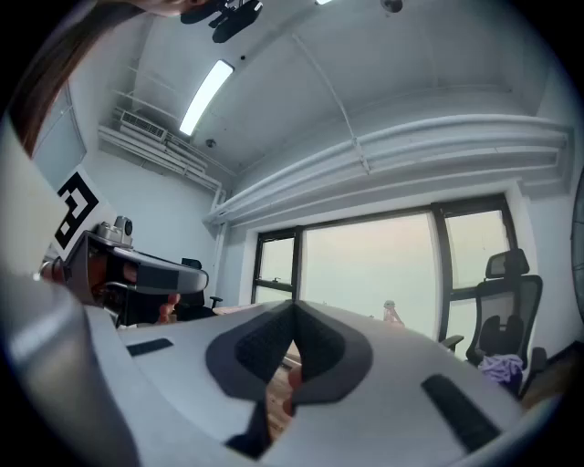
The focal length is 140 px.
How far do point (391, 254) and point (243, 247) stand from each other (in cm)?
220.0

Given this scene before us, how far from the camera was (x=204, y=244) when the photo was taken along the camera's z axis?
2517mm

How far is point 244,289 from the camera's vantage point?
2.142 metres

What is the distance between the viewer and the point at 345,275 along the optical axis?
59.97 inches

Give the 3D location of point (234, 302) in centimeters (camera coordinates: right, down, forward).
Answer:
(-102.5, 118.4, 206.7)

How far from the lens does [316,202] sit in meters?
1.617

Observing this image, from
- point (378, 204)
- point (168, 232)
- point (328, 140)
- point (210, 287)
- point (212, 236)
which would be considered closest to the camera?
point (378, 204)

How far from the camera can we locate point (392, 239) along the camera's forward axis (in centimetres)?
130.4

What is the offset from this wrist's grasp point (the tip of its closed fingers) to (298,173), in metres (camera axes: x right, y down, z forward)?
(0.036, -0.604, 1.127)

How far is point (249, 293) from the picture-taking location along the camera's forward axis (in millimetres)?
2211

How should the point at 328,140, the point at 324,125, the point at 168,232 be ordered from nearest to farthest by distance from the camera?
the point at 328,140
the point at 324,125
the point at 168,232

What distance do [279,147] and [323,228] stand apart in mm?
1737

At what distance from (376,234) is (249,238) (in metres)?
1.988

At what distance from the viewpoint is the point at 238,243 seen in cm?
245.6

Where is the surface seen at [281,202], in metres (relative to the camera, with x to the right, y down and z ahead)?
(-0.201, -0.429, 1.911)

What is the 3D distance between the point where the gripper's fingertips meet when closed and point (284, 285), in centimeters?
199.0

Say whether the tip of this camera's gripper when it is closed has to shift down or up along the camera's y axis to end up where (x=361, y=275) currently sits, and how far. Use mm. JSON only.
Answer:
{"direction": "down", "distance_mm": 432}

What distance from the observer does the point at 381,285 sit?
125.1cm

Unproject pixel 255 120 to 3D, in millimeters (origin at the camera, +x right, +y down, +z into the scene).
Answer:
(-635, -1784, 1801)

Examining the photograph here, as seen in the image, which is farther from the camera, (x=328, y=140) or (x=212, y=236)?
(x=212, y=236)

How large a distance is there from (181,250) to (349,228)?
286.9 cm

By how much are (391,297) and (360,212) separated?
967mm

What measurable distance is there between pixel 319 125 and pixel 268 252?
7.504 feet

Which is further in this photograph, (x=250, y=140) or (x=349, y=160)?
(x=250, y=140)

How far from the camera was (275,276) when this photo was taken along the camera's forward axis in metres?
2.158

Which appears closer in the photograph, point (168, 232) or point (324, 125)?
point (324, 125)

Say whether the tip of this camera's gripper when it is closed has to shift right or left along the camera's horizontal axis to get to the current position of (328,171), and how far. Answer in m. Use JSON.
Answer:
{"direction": "right", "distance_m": 0.308}
